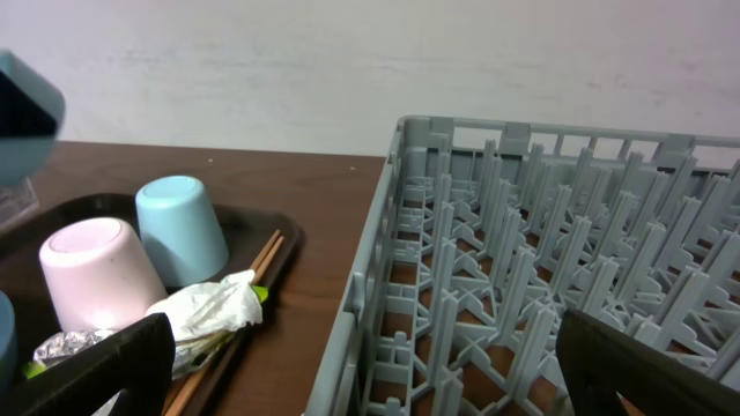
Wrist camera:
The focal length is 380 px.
Question: Need the left-right offset of the pale blue cup at (180,232) wrt the fingertips. (Unit: centimeters) Reply in plain English.
Answer: Taken left-right from the claw, the pale blue cup at (180,232) is located 16.0cm left.

Question: Advance the TCP 40cm along its approach direction: would it remain short of the pale blue cup at (180,232)?
Answer: No

